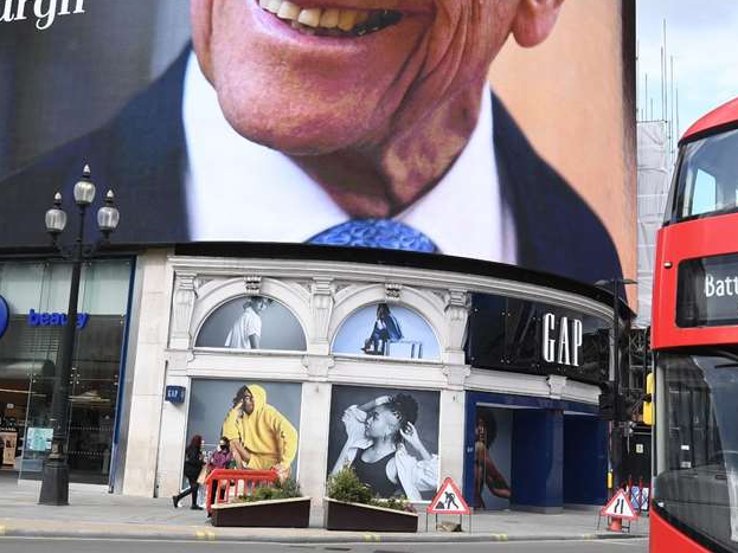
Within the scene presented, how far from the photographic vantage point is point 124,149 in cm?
3093

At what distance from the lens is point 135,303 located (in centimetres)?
3110

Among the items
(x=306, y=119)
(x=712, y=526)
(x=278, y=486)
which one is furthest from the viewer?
(x=306, y=119)

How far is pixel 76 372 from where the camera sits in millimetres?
32114

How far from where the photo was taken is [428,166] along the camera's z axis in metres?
30.2

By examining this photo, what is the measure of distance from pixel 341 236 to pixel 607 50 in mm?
12464

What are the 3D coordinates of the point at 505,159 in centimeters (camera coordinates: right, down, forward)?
(401, -346, 3116)

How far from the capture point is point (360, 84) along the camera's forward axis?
2930cm

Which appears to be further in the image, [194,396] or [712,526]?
[194,396]

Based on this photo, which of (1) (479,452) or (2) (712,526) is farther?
(1) (479,452)

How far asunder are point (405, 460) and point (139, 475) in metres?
7.37

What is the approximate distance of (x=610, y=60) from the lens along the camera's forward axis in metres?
35.9

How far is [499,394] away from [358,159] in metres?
7.93

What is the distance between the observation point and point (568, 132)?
33339mm

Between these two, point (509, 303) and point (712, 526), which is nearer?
point (712, 526)

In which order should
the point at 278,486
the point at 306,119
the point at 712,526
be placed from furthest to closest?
the point at 306,119
the point at 278,486
the point at 712,526

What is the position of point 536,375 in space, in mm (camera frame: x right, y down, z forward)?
(5035, 2970, 32078)

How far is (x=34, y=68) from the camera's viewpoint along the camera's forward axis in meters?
32.6

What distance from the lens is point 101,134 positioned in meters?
31.3

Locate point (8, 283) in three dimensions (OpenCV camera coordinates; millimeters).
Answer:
(-11027, 195, 32938)

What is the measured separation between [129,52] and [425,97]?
8.90 meters

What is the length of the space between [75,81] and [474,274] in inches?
521

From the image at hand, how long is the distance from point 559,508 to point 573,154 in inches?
444
